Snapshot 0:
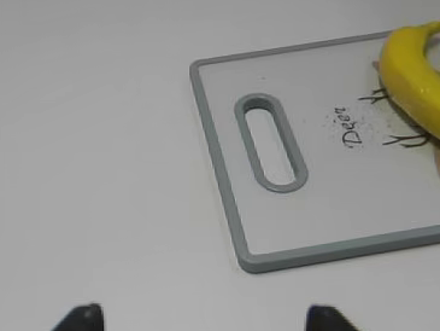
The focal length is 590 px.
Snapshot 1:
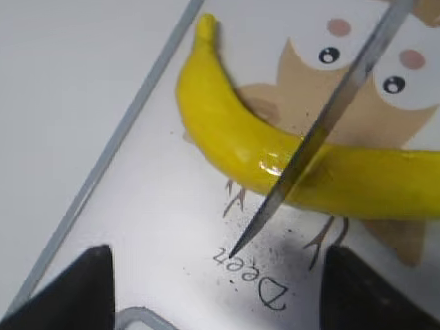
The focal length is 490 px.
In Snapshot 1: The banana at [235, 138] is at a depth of 0.246 meters.
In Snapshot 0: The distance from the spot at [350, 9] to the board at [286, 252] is 0.308 meters.
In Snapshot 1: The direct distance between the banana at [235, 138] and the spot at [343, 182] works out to 0.056 meters.
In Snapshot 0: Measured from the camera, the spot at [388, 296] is 0.384 meters away.
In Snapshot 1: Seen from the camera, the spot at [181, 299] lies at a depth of 0.273 meters.
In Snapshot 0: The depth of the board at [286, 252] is 0.397 meters.
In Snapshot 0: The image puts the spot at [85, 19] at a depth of 0.603 meters.
